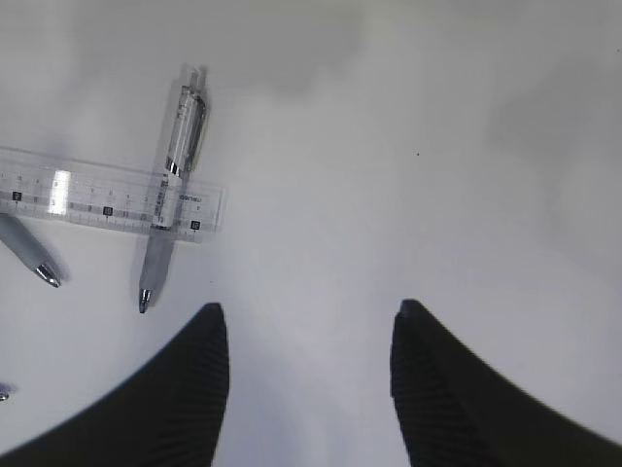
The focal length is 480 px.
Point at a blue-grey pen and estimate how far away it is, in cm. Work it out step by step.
Position in the image: (189, 126)
Edge pixels: (147, 308), (201, 70)
Size in pixels = √((201 - 147)² + (308 - 70)²) = 244 px
Actual size ≈ 14.8 cm
Depth = focal length × actual size / size in pixels = 480 × 14.8 / 244 = 29.1 cm
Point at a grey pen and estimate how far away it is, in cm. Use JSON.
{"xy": [16, 235], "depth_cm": 27.9}
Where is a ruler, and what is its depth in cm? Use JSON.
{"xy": [42, 185], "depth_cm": 27.9}
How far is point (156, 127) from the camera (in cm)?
28.9
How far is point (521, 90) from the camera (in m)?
0.307
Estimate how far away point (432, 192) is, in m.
0.310
